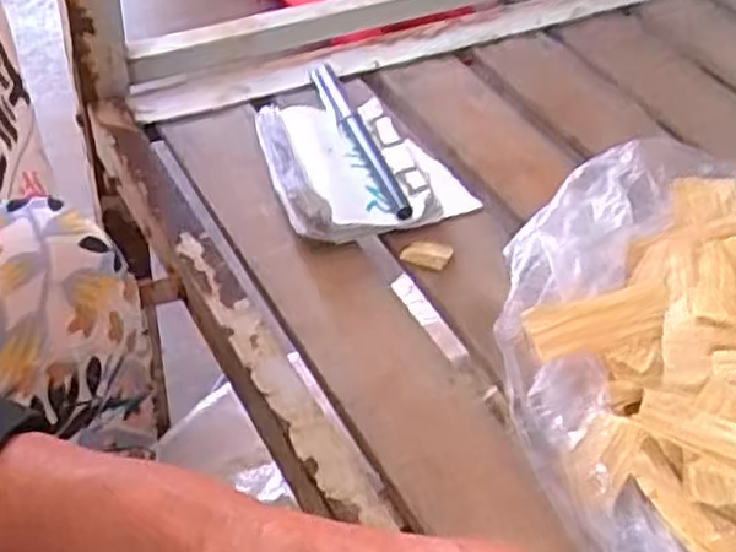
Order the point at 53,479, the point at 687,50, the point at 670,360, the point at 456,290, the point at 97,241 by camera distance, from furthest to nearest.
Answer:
1. the point at 687,50
2. the point at 456,290
3. the point at 670,360
4. the point at 97,241
5. the point at 53,479

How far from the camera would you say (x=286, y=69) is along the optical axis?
0.562 m

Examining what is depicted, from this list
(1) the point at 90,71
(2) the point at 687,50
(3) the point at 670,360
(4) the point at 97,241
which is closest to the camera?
(4) the point at 97,241

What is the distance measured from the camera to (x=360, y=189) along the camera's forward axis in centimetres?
47.1

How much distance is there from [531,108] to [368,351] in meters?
0.222

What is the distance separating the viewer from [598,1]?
65.5 centimetres

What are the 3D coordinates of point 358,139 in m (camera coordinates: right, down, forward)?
(-0.005, -0.078, 0.504)

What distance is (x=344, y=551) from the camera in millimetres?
233

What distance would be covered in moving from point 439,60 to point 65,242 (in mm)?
336

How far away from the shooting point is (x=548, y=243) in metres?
0.425

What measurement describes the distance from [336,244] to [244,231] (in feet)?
0.163

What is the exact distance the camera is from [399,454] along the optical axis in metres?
0.375

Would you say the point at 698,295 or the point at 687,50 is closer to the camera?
the point at 698,295

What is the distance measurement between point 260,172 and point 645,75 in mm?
285

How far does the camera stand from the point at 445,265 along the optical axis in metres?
0.449

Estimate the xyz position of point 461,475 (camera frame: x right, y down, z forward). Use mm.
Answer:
(39, 83, 370)

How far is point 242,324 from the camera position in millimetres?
413

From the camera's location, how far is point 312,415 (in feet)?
1.257

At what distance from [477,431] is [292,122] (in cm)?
21.7

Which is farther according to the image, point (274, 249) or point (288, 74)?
point (288, 74)

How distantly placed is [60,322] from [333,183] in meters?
0.190

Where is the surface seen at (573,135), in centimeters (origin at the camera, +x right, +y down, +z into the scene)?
(12.4, -8.5, 53.8)

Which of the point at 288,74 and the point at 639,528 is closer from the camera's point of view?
the point at 639,528
